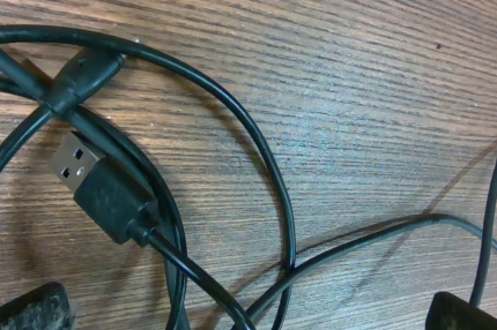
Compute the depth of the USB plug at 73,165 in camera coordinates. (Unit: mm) 98 mm.
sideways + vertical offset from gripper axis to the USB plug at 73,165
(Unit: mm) Left by 47 mm and up by 31 mm.
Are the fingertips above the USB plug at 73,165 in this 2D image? No.
